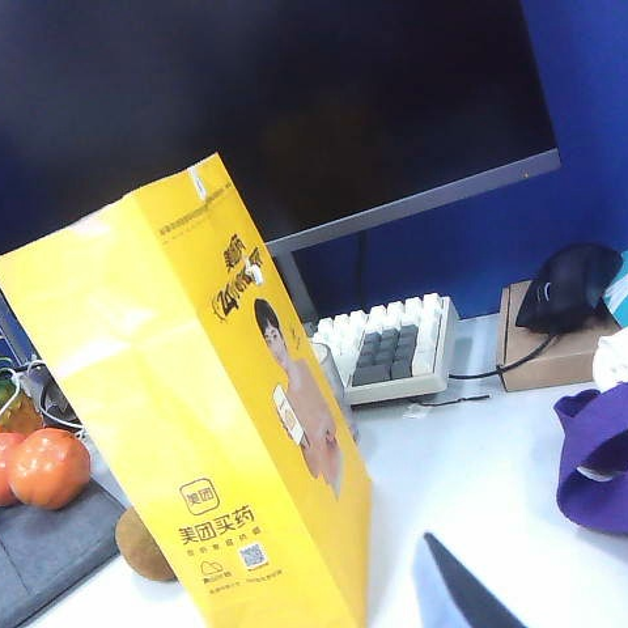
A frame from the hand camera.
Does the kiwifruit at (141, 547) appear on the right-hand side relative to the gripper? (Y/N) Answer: N
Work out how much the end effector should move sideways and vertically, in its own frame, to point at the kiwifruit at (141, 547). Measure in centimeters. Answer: 7.2 centimeters left, then 30.5 centimeters down
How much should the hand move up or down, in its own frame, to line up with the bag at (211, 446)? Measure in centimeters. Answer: 14.6 centimeters down
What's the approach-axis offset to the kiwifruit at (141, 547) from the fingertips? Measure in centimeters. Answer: approximately 22.7 centimeters
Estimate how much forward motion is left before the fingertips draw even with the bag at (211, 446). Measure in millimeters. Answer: approximately 171 millimeters
